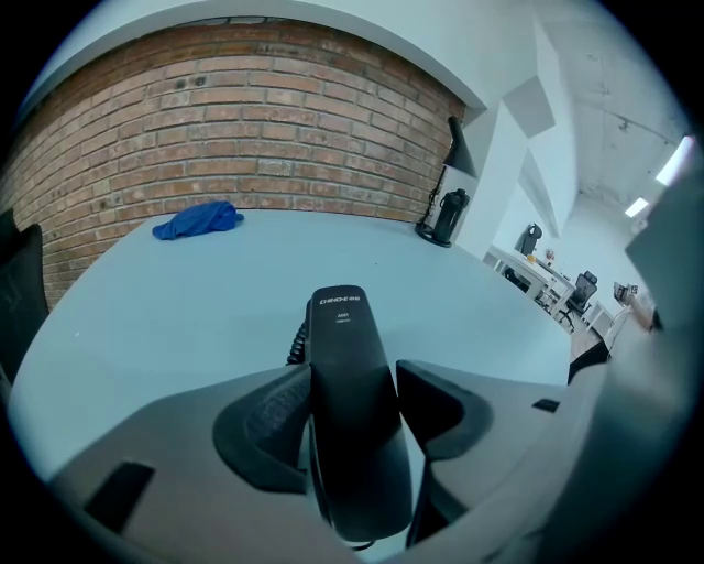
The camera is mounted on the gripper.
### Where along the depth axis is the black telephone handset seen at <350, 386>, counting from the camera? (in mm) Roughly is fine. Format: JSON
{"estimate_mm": 84}

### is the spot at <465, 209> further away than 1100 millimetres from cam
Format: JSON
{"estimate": false}

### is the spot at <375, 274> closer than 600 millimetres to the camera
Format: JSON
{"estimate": true}

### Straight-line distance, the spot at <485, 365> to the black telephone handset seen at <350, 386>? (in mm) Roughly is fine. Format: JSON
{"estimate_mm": 219}

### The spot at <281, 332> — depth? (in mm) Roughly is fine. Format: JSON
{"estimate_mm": 174}

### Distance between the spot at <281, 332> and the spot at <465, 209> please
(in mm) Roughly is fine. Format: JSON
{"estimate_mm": 864}

